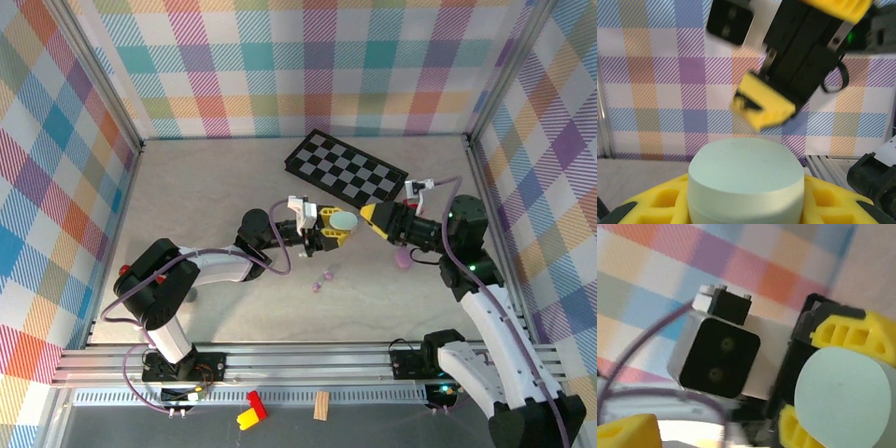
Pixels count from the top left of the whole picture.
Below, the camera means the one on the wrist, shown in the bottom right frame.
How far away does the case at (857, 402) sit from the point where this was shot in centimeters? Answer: I'd say 13.3 centimetres.
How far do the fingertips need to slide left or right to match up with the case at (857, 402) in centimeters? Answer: For the case at (857, 402): 2.7 centimetres to the right.
